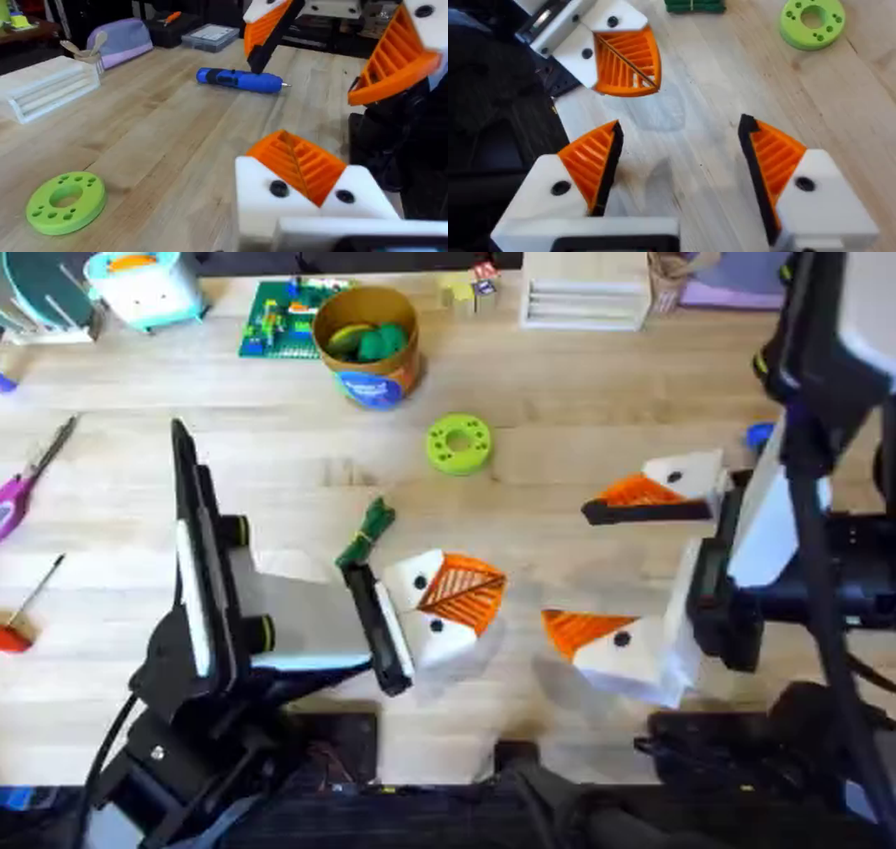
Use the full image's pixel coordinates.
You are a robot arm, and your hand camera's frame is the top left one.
The width of the bright blue screwdriver at [238, 79] is 4.4 cm.
At full length, the bright blue screwdriver at [238, 79] measures close to 23.1 cm.
